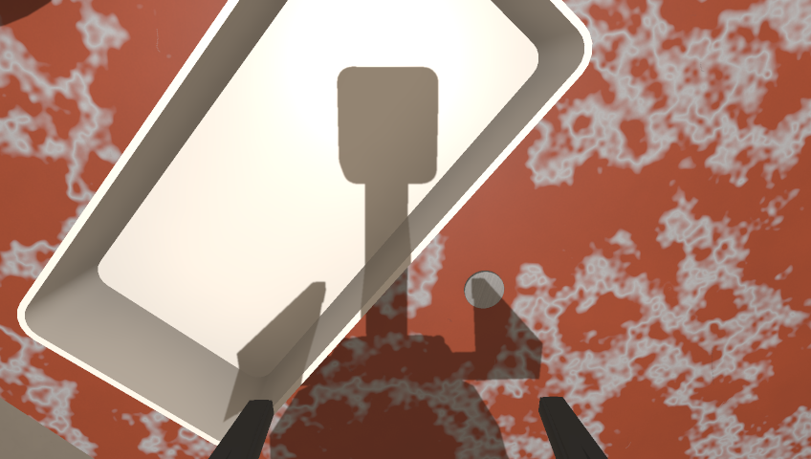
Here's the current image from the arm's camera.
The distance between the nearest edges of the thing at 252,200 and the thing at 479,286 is 4.4 cm.
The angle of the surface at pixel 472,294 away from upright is 90°.
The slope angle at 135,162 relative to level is 90°.
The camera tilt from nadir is 18°.
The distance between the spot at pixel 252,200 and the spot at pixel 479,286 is 12.1 cm.
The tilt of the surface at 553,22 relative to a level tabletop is 90°.
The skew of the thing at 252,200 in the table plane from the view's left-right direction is 49°.
